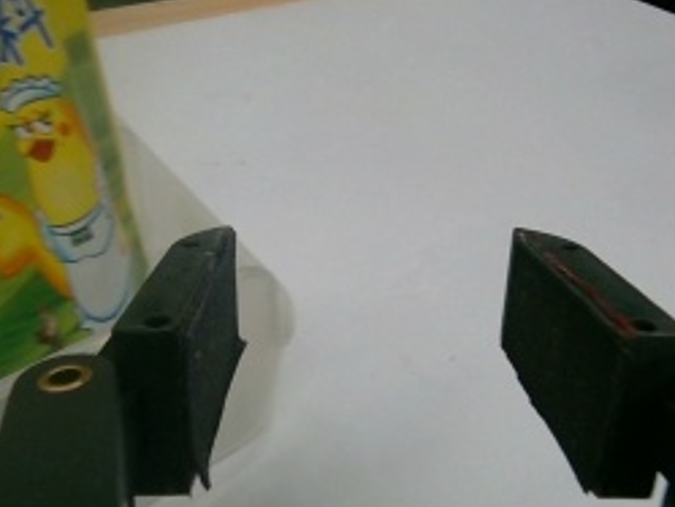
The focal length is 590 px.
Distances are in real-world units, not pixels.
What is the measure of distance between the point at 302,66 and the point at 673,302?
0.267m

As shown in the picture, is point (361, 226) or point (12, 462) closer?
point (12, 462)

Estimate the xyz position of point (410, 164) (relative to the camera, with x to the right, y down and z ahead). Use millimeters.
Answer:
(40, -50, 329)

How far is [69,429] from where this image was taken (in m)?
0.060

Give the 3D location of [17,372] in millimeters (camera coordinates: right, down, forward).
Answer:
(-84, 31, 151)

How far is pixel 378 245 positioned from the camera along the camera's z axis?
27.9 centimetres

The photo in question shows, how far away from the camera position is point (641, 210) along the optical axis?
0.317m

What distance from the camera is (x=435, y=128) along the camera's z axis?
0.358 meters

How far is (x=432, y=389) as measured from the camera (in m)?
0.224

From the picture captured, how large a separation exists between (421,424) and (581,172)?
197 mm

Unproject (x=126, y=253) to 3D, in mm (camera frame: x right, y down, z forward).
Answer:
(-72, 0, 198)

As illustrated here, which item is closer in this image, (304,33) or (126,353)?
(126,353)

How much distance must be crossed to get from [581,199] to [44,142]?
265mm

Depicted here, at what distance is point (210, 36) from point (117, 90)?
0.097m

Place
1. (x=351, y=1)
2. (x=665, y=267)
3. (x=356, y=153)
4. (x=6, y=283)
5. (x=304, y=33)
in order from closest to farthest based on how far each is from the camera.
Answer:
(x=6, y=283)
(x=665, y=267)
(x=356, y=153)
(x=304, y=33)
(x=351, y=1)

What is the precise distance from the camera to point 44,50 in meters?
0.159

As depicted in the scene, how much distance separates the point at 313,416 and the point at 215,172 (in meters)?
0.150

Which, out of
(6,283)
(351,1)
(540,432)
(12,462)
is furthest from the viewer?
(351,1)

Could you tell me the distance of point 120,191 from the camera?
0.652 ft

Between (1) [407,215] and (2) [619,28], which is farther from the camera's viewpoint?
(2) [619,28]

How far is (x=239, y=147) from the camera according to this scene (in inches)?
12.82

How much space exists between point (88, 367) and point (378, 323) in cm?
18.1

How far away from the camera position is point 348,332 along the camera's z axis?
0.240 metres
